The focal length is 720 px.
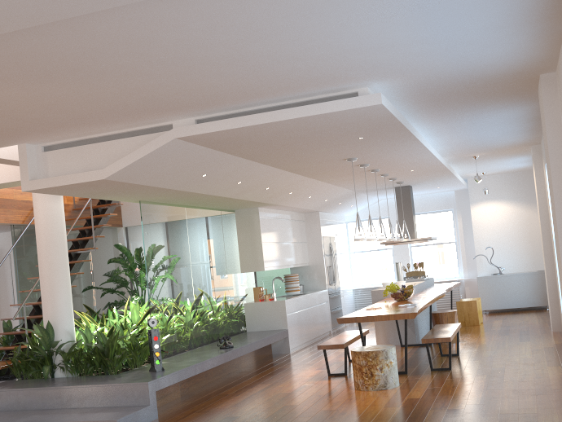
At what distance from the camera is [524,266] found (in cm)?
1417

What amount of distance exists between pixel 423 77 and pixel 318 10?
2.00m

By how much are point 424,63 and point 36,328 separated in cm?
530

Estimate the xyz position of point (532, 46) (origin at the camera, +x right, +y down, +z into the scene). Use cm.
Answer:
(178, -116, 515)

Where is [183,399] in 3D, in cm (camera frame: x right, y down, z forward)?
(-106, 205, 778)

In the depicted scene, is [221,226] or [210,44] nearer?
[210,44]

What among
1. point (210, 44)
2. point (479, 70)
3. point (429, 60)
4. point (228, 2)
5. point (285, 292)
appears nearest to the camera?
point (228, 2)

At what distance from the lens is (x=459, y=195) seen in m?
15.1

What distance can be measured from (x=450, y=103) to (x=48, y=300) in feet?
15.5

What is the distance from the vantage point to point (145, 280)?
37.4 feet

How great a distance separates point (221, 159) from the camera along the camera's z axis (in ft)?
24.4

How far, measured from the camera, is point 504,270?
14288 mm

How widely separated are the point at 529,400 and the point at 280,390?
2.72 metres

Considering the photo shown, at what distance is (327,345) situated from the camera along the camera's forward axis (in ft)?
26.9

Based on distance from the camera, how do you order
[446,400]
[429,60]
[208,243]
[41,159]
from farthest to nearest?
[208,243] → [41,159] → [446,400] → [429,60]

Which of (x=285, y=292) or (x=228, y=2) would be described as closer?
(x=228, y=2)

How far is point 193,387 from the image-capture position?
8317 millimetres

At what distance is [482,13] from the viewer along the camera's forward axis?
14.1ft

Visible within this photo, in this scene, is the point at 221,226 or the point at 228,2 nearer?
the point at 228,2

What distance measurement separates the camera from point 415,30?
14.8 feet

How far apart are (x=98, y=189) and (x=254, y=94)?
7.24 ft

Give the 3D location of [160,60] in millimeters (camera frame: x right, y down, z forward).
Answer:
(-756, -945, 4589)

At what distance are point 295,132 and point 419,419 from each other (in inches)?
106
